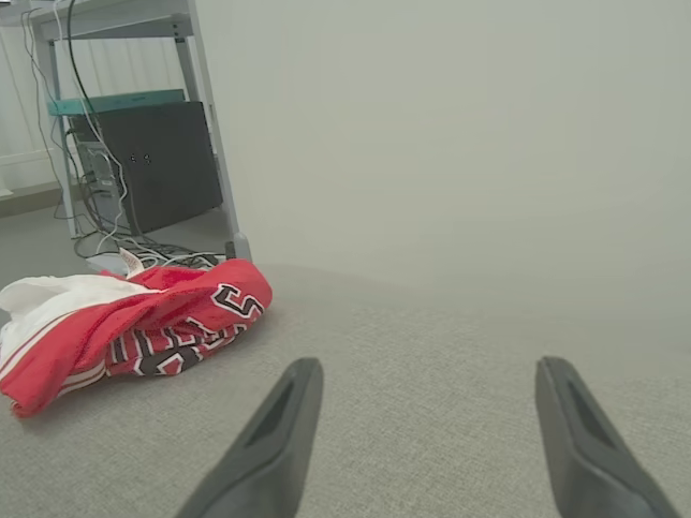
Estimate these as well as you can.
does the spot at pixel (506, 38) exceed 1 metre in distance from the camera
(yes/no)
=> No
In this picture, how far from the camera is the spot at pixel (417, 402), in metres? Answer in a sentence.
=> The distance from the camera to the spot at pixel (417, 402) is 0.312 metres.
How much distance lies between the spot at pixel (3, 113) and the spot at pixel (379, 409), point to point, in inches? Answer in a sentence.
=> Measured in 3D, the distance from the spot at pixel (3, 113) to the spot at pixel (379, 409) is 116.0 inches.
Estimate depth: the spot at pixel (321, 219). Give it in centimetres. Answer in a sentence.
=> In camera coordinates, the spot at pixel (321, 219) has a depth of 105.6 centimetres.
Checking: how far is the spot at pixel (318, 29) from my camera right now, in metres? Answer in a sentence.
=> From the lens, the spot at pixel (318, 29) is about 0.922 metres away.
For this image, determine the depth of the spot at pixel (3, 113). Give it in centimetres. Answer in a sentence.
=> The camera sees the spot at pixel (3, 113) at a depth of 269.9 centimetres.
